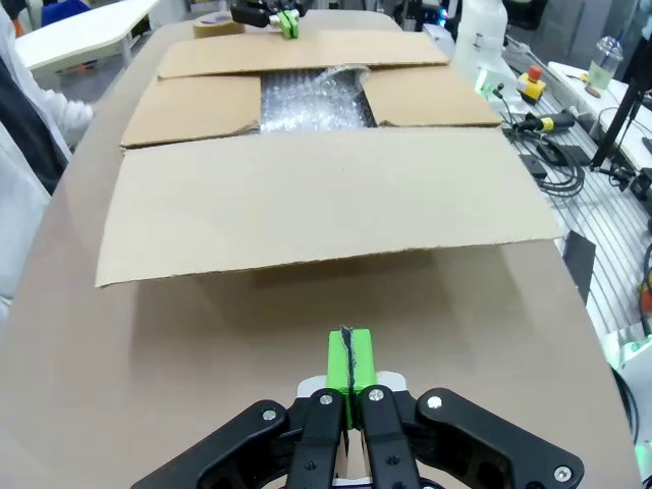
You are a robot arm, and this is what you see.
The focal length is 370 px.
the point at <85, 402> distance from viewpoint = 23.9 centimetres.
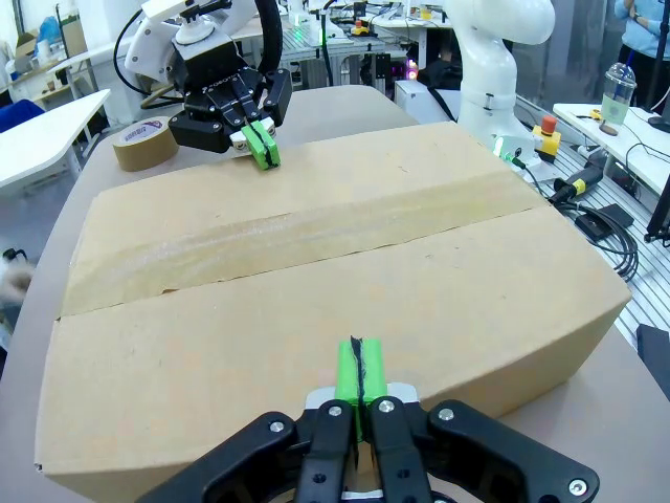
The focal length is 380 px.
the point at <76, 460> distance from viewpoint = 12.8 centimetres.
